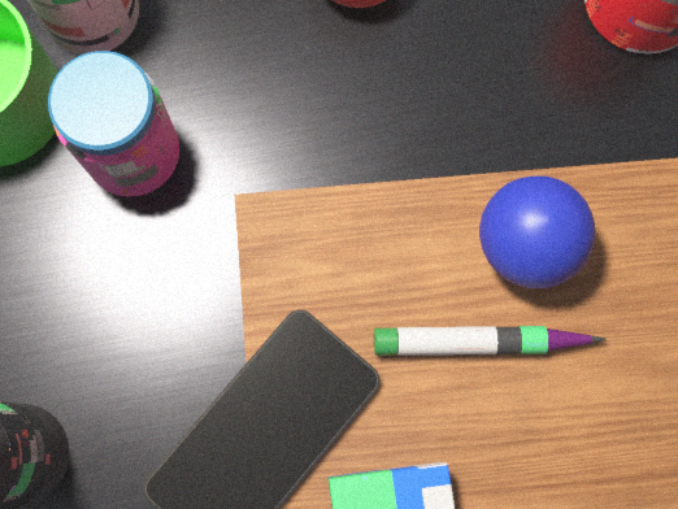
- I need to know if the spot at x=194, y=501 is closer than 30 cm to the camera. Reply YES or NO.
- NO.
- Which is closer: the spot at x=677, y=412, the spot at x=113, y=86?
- That would be the spot at x=113, y=86.
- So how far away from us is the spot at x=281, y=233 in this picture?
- Looks like 59.1 cm.
